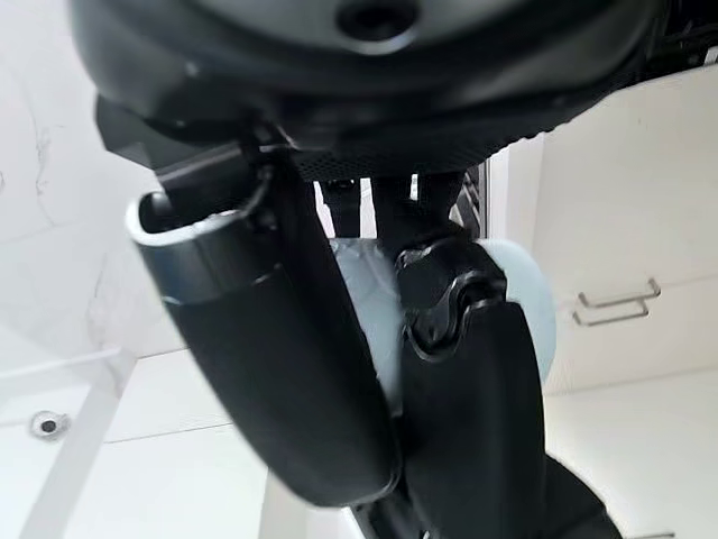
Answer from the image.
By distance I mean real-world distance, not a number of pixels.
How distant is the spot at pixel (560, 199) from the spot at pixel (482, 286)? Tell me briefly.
About 447 mm, straight-line.
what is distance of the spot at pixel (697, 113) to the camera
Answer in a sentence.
The depth is 385 mm.
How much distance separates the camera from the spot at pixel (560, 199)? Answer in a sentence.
Its depth is about 453 mm.
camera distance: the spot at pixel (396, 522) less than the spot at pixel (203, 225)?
Nope
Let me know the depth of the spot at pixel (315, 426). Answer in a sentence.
That's 88 mm.
